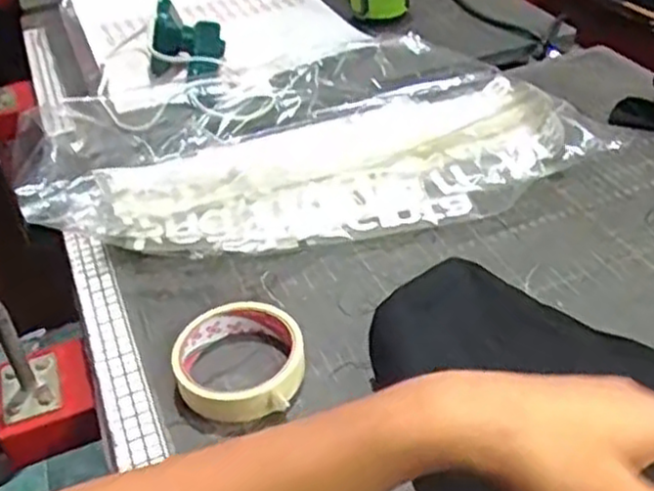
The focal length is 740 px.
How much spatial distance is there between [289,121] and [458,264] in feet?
0.945

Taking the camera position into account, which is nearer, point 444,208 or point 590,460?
point 590,460

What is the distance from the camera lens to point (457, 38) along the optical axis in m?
1.031

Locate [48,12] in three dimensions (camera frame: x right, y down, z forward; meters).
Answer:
(-0.453, -0.379, 1.209)

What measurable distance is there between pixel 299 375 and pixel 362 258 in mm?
143

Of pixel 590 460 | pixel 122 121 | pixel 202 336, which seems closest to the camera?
pixel 590 460

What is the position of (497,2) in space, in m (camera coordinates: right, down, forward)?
(0.236, -0.337, 1.024)

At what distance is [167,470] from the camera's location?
1.124 ft

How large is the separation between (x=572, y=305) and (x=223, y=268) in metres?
0.282

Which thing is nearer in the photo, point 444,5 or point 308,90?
point 308,90

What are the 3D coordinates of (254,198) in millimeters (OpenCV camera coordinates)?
(-64, -42, 661)

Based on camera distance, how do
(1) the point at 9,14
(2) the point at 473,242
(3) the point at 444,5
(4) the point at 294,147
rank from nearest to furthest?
(2) the point at 473,242 < (4) the point at 294,147 < (3) the point at 444,5 < (1) the point at 9,14

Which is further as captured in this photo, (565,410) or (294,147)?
(294,147)

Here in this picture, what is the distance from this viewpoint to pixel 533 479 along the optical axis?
0.314m

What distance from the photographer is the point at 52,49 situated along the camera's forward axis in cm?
102.3

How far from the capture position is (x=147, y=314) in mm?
581

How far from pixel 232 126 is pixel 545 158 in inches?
12.39

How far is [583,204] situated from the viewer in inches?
25.68

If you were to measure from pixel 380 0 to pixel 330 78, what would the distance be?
22.9cm

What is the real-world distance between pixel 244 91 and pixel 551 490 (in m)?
0.575

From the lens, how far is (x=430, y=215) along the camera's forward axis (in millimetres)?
649

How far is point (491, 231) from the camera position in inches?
24.90

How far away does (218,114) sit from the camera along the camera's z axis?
757 millimetres
